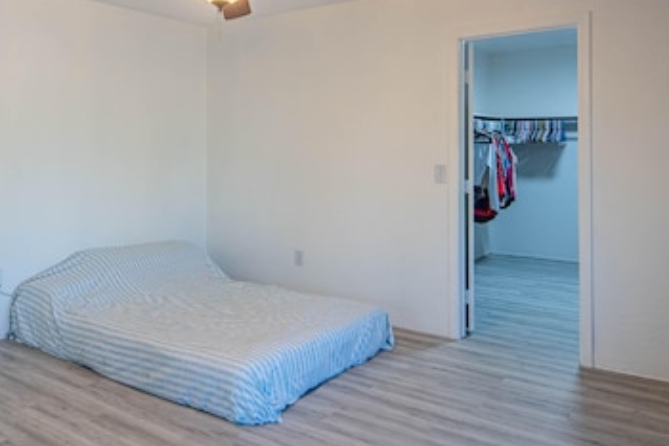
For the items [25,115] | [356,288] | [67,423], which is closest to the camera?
[67,423]

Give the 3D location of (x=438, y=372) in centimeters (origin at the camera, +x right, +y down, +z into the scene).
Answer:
(61, 91, 391)

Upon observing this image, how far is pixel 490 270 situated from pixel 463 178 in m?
3.15

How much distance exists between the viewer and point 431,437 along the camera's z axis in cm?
299

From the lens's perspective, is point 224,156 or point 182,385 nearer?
point 182,385

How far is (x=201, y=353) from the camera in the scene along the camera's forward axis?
3186mm

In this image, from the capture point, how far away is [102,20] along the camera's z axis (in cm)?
466

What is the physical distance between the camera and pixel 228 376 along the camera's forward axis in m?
3.03

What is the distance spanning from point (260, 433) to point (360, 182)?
2.43 m

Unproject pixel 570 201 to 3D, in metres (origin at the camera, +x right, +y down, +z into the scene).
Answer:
(2.73, -0.24, 7.88)

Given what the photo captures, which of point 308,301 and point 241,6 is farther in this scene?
point 308,301

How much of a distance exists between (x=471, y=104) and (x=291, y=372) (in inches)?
96.4

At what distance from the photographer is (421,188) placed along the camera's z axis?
4627 mm

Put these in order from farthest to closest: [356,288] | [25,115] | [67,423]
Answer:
1. [356,288]
2. [25,115]
3. [67,423]

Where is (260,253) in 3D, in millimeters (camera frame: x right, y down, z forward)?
(-664, 272, 5441)

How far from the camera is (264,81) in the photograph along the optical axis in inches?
210

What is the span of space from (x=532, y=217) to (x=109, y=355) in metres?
6.04

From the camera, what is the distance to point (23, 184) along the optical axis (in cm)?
418

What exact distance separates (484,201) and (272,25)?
3.14 m

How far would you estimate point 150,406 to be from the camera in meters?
3.15

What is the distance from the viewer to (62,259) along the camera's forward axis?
14.6 feet

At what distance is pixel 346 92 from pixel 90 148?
2053mm

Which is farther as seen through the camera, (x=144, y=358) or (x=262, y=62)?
(x=262, y=62)
